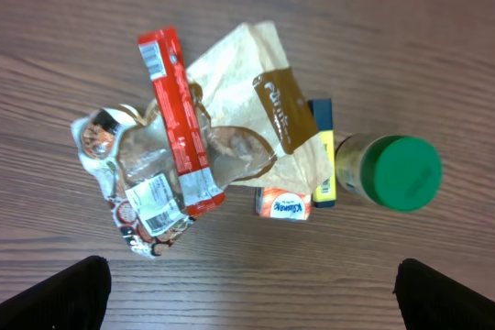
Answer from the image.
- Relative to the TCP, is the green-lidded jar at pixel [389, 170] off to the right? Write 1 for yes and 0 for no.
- 1
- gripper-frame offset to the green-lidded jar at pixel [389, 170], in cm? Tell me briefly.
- Move 11.2 centimeters right, 3.7 centimeters down and 15.4 centimeters forward.
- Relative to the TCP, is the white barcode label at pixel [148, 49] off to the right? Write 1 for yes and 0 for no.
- 0
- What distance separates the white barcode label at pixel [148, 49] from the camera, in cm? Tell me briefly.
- Looks like 24.7 centimeters.
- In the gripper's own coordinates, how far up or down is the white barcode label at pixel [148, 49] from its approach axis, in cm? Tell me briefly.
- It's 5.6 centimeters up in the gripper's frame.
